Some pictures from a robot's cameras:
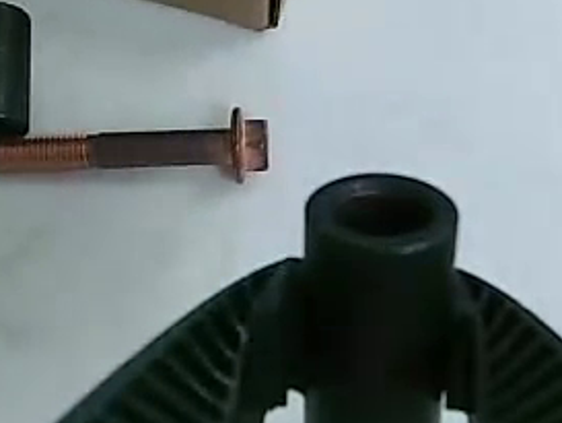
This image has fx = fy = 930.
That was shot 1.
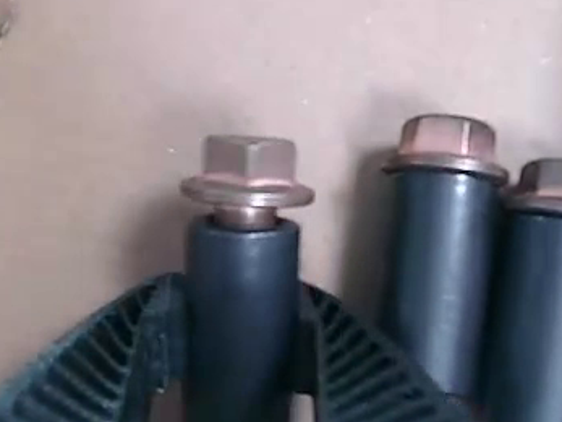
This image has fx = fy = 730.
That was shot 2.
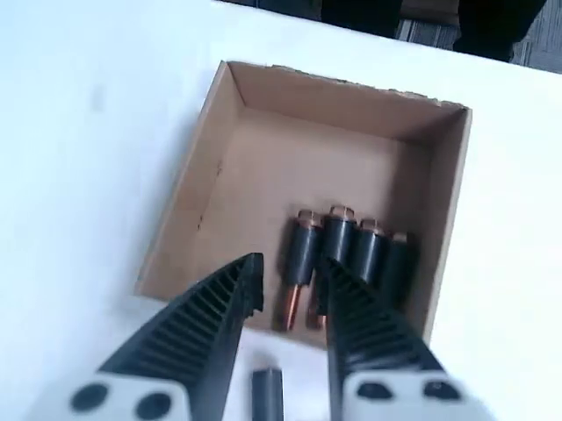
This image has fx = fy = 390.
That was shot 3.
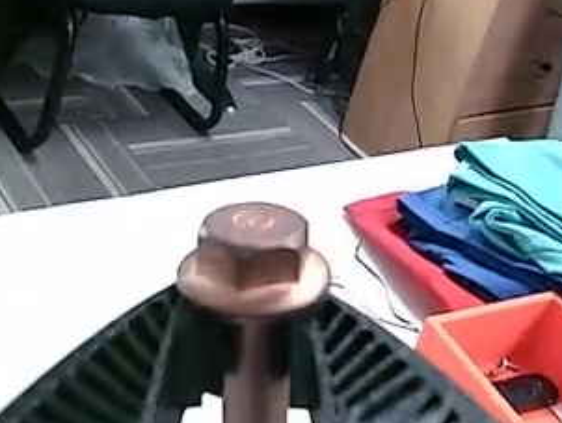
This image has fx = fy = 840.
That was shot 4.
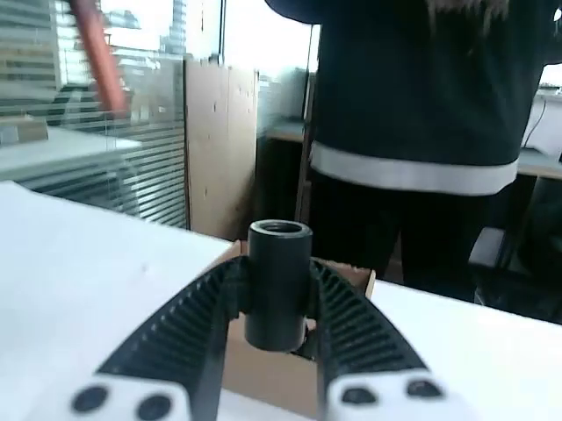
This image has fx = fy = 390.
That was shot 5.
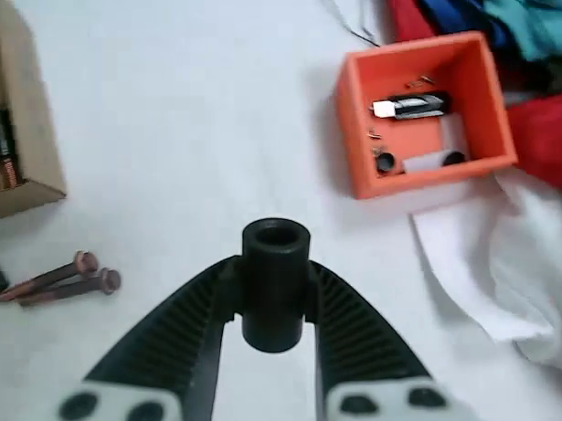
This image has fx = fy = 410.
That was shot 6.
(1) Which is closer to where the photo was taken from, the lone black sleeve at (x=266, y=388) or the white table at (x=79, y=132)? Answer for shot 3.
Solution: the lone black sleeve
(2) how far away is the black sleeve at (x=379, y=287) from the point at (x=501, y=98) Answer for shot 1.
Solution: about 16.1cm
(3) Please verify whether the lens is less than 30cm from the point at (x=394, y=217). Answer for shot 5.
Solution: nope
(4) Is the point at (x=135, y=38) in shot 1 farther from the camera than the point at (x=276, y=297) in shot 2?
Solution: yep
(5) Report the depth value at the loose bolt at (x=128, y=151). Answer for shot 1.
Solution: about 25.0cm
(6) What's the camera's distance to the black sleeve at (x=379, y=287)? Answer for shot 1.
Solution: about 12.3cm
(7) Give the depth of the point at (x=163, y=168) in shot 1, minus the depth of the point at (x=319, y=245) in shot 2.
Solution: 12.2cm
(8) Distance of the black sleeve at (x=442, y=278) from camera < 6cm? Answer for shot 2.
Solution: nope
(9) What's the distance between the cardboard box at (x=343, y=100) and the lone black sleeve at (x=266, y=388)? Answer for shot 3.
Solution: about 17.7cm
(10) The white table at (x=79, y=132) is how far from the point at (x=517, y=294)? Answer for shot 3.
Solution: about 32.0cm
